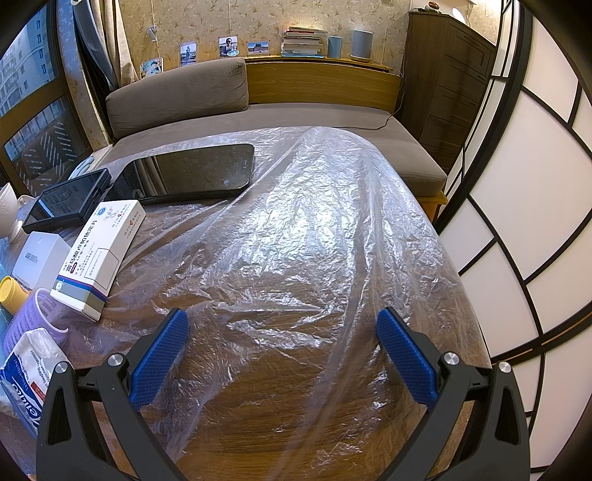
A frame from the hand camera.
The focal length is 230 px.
the white medicine box at column 99, row 255 to pixel column 393, row 152 dist: 1054 mm.
nearest pick (pixel column 393, row 152, pixel column 234, row 278): Pixel column 234, row 278.
camera-to-pixel column 179, row 384 distance: 91 mm.
